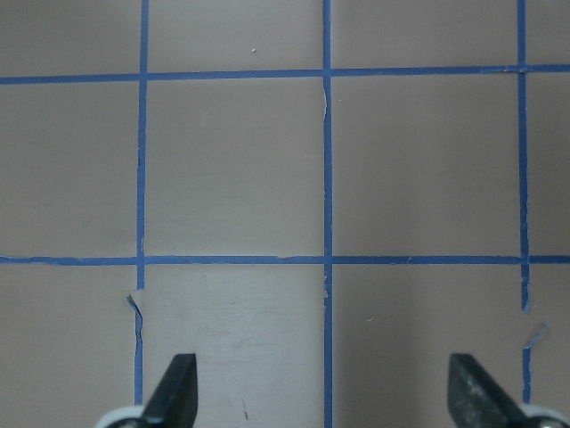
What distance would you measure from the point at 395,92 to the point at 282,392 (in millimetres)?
403

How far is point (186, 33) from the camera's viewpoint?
1.769ft

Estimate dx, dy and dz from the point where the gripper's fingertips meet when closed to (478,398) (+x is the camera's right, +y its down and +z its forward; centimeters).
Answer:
(4.4, -0.4, -3.9)

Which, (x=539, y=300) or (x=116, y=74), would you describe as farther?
(x=116, y=74)

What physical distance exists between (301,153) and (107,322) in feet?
1.080

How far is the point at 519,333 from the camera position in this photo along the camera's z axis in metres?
0.504

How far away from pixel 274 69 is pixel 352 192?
7.36 inches

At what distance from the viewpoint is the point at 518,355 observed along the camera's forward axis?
1.651 ft

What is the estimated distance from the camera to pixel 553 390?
0.500 m

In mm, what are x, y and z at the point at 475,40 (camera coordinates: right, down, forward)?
(237, -221, 520)

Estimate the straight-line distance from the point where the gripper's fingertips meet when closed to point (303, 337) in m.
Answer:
0.369

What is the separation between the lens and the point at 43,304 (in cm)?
53.4

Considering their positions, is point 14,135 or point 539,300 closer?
point 539,300

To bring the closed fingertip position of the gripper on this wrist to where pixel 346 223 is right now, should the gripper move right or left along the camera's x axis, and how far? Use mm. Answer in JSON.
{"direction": "right", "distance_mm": 63}

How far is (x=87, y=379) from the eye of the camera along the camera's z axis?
528mm

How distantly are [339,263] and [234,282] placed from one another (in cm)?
13.5

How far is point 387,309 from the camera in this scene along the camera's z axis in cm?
51.4

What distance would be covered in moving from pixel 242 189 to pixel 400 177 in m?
0.200

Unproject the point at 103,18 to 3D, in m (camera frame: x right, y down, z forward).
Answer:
(-0.243, -0.261, 0.545)

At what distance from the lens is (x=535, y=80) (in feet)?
1.689

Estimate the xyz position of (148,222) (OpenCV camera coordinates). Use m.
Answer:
(-0.179, 0.009, 0.532)

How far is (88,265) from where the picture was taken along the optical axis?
534 mm

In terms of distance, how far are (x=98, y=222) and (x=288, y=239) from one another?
247 millimetres

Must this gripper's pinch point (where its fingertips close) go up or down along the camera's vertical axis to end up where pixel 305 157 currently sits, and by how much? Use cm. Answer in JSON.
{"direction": "up", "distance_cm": 13.2}
